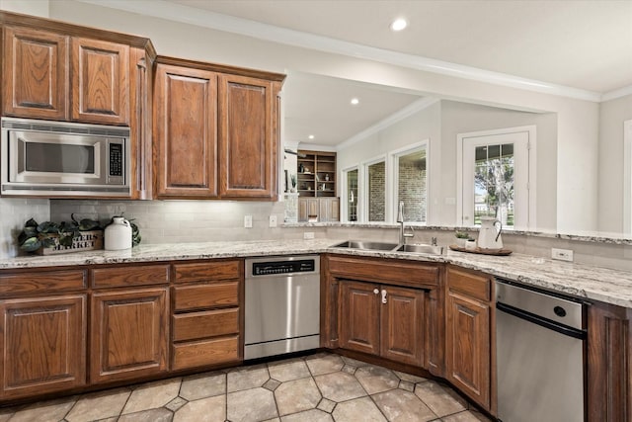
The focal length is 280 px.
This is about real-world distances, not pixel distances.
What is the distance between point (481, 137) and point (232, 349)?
4129mm

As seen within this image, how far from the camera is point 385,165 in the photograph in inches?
218

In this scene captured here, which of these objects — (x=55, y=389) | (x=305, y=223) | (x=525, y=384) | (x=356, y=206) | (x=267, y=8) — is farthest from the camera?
(x=356, y=206)

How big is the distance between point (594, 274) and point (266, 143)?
7.54ft

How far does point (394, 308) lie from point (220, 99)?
7.02ft

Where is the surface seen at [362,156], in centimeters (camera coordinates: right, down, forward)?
(107, -124, 642)

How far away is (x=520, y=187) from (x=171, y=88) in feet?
14.5

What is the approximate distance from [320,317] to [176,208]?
1.60m

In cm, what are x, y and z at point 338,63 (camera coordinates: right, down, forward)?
(22, -145, 278)

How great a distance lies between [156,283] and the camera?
1.90 meters

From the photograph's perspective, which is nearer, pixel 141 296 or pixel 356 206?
pixel 141 296

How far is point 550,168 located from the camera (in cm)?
382

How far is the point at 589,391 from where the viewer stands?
116 centimetres

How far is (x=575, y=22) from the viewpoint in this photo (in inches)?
98.9

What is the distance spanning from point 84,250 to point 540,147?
5.25 metres

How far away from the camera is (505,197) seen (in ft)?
13.2

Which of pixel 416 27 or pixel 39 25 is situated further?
pixel 416 27

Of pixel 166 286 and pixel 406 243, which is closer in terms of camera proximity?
pixel 166 286

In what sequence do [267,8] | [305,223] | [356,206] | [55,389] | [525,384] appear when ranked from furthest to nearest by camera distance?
[356,206] > [305,223] > [267,8] > [55,389] > [525,384]

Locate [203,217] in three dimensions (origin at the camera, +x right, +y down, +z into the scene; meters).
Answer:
(-1.04, 0.06, 2.62)

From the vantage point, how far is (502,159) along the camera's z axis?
4.02 metres

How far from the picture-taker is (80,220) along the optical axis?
2211mm

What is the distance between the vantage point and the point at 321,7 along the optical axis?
7.43 ft
